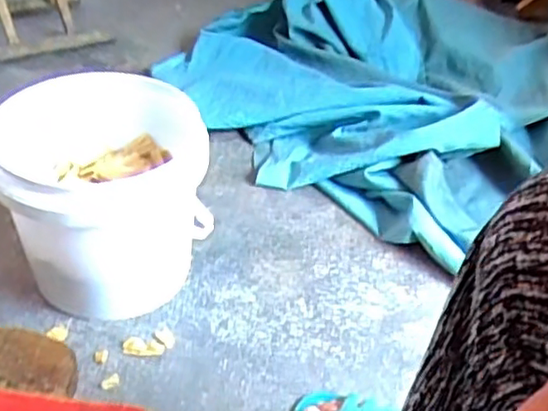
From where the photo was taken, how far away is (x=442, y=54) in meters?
1.378

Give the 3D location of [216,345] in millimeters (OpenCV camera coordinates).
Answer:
(-70, 172, 793)

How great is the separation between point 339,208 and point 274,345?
0.283 metres

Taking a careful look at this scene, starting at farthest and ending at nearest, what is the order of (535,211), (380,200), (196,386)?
1. (380,200)
2. (196,386)
3. (535,211)

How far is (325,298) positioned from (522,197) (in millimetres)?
529

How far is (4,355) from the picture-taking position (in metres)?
0.250

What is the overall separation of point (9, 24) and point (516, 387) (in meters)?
1.123

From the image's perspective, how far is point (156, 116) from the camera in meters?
0.838

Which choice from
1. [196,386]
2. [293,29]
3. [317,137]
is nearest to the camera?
[196,386]

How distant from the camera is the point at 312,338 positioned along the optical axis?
814 millimetres

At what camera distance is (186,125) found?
2.692ft

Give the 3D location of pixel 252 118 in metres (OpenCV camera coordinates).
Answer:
(-0.037, -0.147, 1.096)

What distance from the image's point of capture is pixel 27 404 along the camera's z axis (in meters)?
0.222

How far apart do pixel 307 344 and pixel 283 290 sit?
9.4 cm

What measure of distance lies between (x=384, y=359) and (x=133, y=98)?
458 mm

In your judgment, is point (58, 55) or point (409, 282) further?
point (58, 55)

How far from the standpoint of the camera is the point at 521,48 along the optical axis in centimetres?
140.6

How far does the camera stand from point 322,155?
106.4 centimetres

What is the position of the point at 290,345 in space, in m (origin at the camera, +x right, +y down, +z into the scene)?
(0.020, 0.173, 0.803)

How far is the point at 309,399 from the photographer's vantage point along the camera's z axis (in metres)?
0.730

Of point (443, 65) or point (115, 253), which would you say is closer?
point (115, 253)

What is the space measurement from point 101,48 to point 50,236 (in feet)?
2.169
